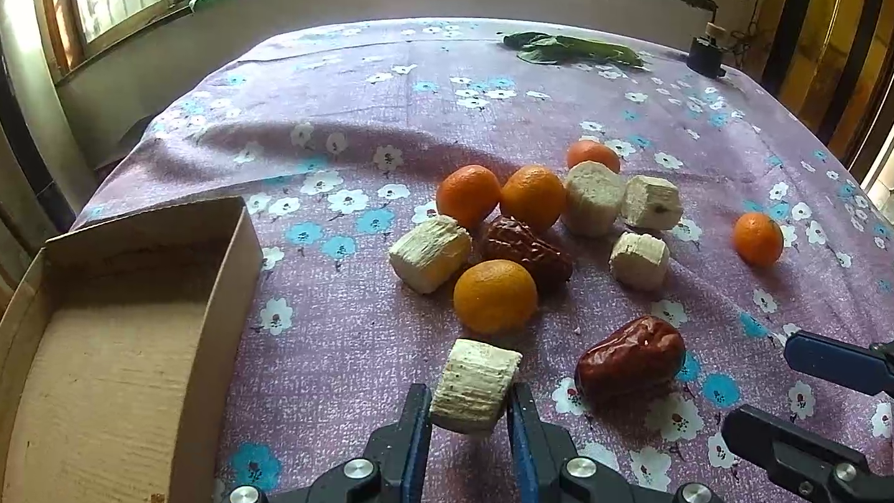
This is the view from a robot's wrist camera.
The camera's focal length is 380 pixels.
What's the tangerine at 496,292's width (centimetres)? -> Approximately 3.4 centimetres
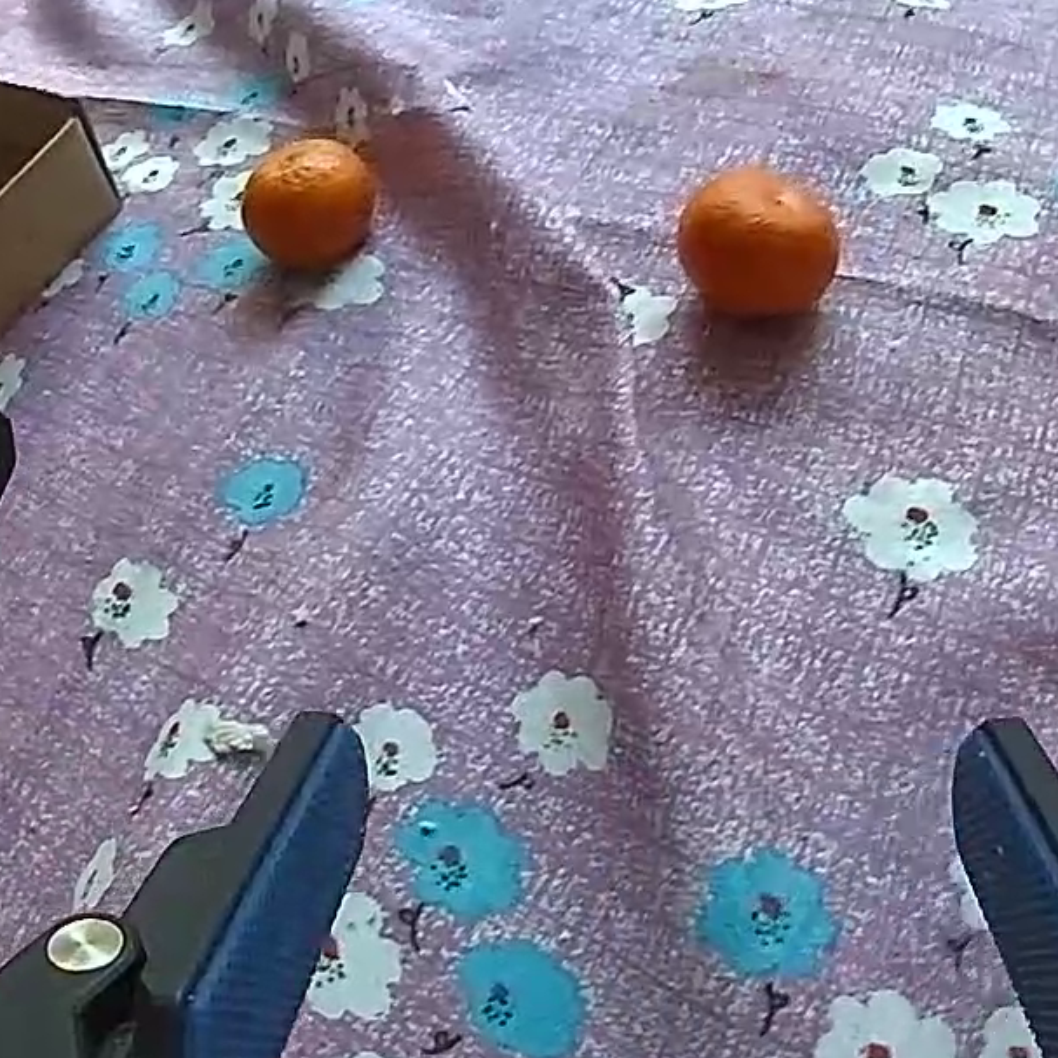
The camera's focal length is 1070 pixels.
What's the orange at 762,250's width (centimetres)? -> Approximately 3.4 centimetres
